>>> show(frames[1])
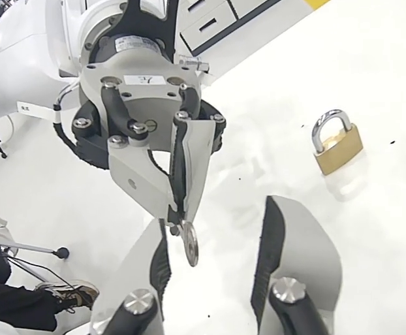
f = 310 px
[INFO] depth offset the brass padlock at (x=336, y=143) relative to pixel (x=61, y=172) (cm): -221.6
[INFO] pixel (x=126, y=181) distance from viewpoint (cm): 15.2
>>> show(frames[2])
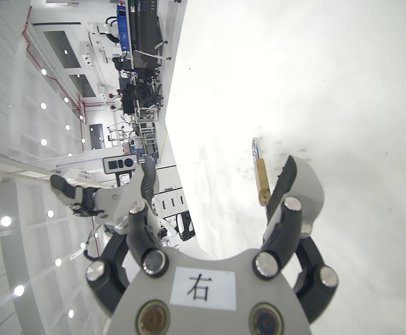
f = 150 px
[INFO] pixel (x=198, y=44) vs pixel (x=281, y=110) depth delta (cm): 12.8
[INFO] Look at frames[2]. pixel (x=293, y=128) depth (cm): 14.2
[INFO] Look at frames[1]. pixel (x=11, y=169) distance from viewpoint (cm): 328.8
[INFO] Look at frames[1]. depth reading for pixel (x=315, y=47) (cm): 45.1
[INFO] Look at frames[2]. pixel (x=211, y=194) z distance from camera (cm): 37.3
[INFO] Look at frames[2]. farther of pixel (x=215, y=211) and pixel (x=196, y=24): pixel (x=215, y=211)
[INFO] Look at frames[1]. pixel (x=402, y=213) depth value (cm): 25.1
